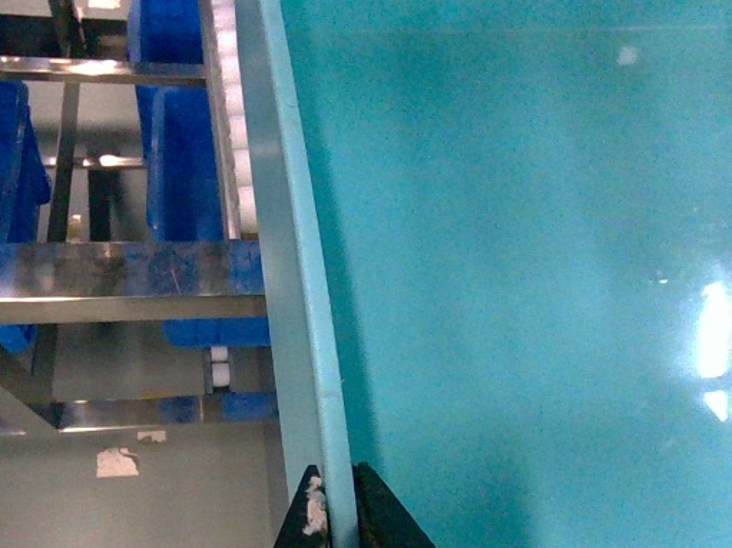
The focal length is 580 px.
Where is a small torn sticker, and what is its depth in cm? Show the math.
Location: (116, 461)
Endpoints: (98, 462), (136, 462)
Size in the image = 136 - 98 = 38 px
Actual size ≈ 5.9 cm
Depth = focal length × actual size / size in the image = 580 × 5.9 / 38 = 90.1 cm
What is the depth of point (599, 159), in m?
0.23
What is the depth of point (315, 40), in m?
0.22
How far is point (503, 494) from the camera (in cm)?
19.3
